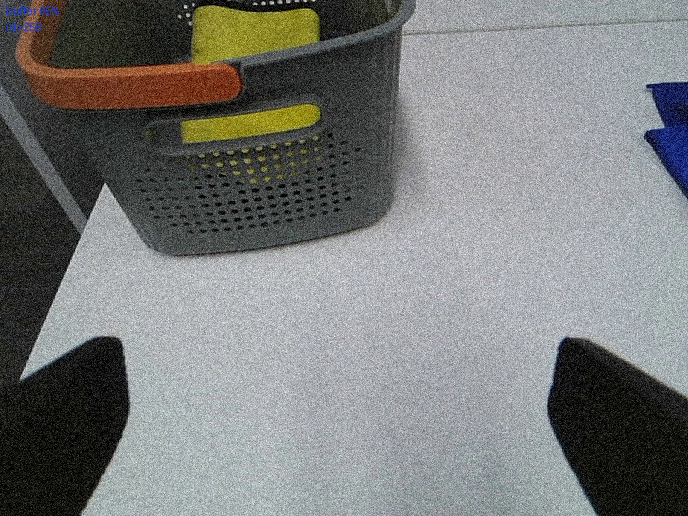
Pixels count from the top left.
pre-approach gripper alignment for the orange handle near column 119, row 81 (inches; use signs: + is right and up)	-4.9, 1.8
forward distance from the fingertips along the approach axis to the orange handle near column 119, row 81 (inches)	8.6
